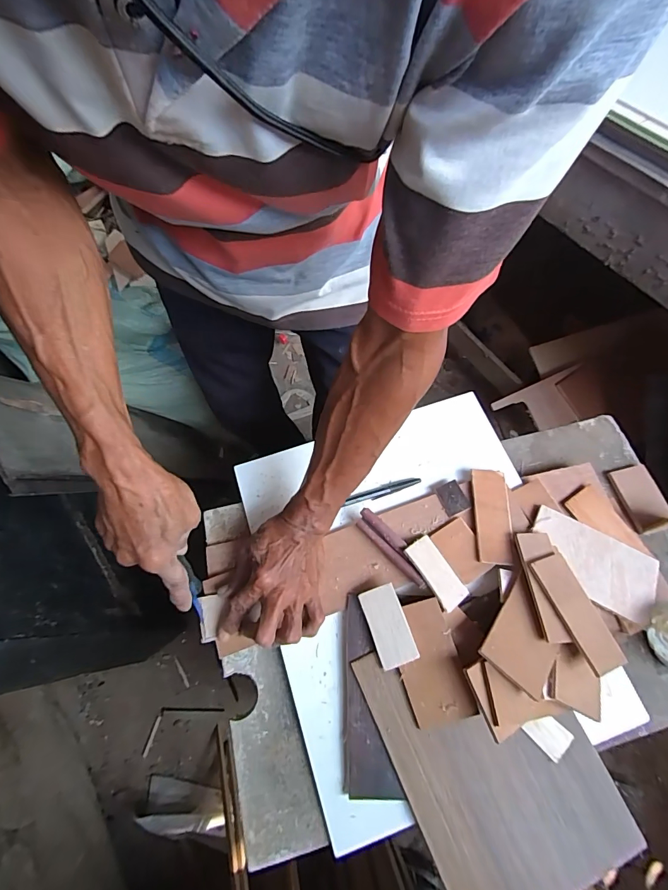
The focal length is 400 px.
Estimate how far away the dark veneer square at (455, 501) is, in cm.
48.8
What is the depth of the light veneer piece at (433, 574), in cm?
44.7
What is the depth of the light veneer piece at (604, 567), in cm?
44.9
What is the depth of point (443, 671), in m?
0.409
